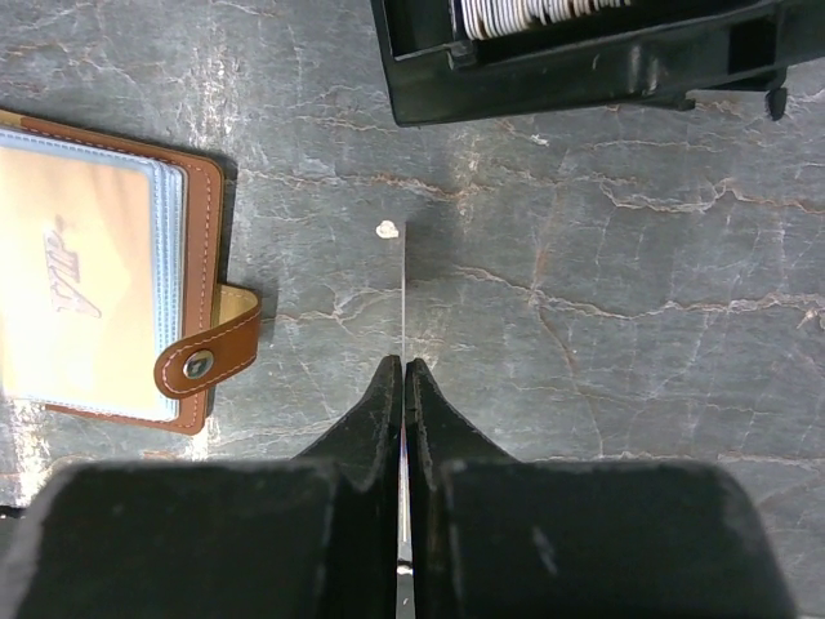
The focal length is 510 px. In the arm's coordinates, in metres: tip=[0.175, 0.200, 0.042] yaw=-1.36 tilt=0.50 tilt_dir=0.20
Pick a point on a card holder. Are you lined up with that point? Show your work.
Card holder: pixel (213, 341)
Spot straight below the gripper: (402, 324)
Error right in the picture ≈ -0.056 m
Error up in the picture ≈ 0.009 m, ignoring height (the point only appears below the landing spot because of the viewpoint)
Picture right, in the arm's axes = (cos(yaw), sin(yaw)) = (cos(-1.36), sin(-1.36)) = (0.209, -0.978)
Picture up, in the arm's axes = (-sin(yaw), cos(yaw)) = (0.978, 0.209)
Move = error right × picture right + error up × picture up = -0.056 × (0.209, -0.978) + 0.009 × (0.978, 0.209) = (-0.003, 0.057) m
Target = tip + move = (0.175, 0.200) + (-0.003, 0.057) = (0.172, 0.257) m
Length of the move = √((-0.003)² + 0.057²) = 0.057 m
Lined up (within 0.02 m)? 0.057 ≥ 0.02, so no
